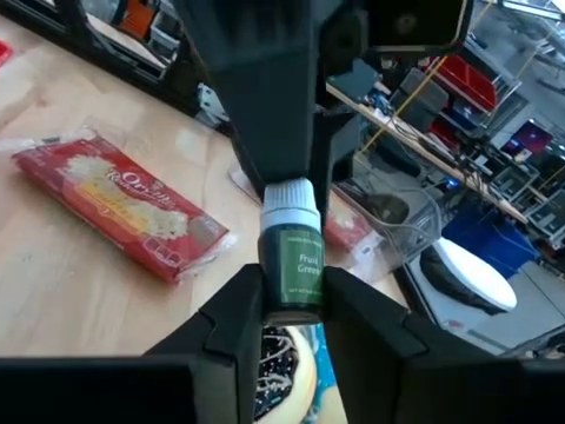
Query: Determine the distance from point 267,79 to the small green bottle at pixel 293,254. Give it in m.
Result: Around 0.047 m
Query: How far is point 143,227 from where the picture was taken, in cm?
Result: Around 28.8 cm
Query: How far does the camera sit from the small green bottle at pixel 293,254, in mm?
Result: Around 100 mm
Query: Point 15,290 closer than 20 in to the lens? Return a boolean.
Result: True
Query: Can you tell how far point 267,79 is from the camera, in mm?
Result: Around 101 mm
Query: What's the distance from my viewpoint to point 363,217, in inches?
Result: Around 20.2 in
